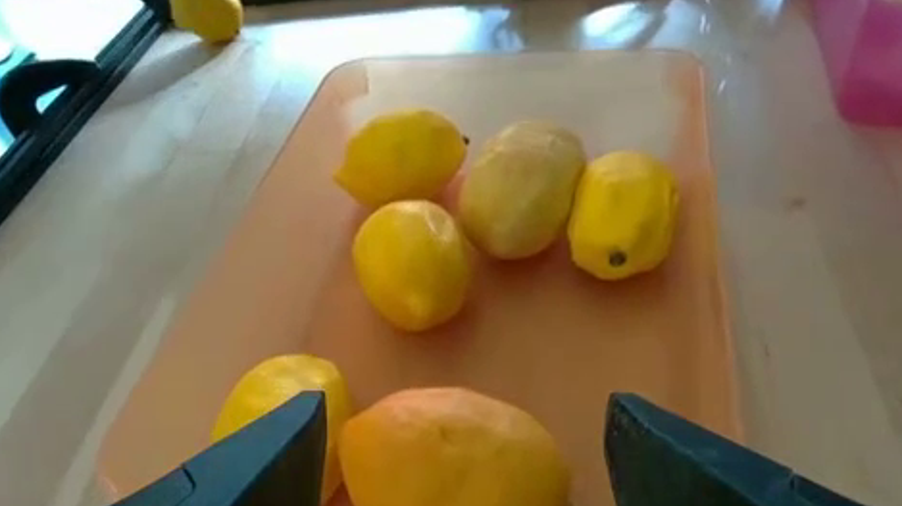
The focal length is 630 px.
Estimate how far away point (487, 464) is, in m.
0.181
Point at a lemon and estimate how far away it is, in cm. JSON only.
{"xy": [626, 210], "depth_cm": 25.7}
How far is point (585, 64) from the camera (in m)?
0.310
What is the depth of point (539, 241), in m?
0.280
